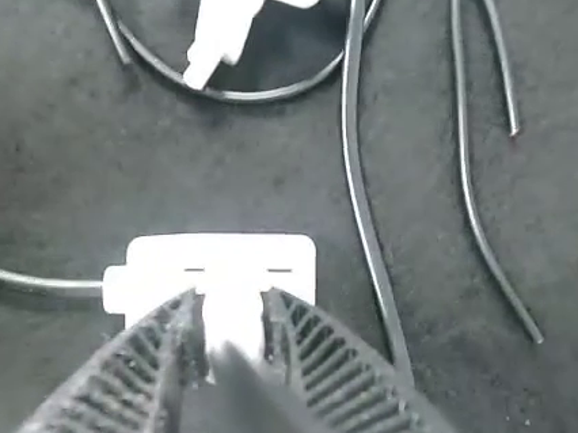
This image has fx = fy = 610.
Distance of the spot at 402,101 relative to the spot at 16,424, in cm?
14.3 centimeters
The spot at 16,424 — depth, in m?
0.168 meters
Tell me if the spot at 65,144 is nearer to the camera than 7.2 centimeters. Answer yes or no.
No
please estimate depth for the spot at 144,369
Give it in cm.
10.2 centimeters
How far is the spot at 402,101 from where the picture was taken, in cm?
18.4 centimeters
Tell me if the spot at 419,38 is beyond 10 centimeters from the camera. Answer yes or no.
Yes
